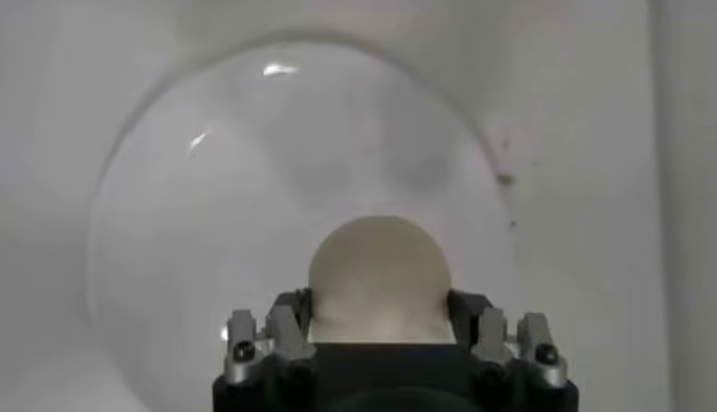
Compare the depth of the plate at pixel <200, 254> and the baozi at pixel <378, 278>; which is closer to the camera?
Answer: baozi
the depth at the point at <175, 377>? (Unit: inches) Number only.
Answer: 12.5
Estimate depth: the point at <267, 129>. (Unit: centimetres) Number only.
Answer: 33.0
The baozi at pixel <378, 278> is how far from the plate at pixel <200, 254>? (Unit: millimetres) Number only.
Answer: 151
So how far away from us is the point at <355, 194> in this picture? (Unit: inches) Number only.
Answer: 13.4
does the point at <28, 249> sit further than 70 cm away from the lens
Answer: no
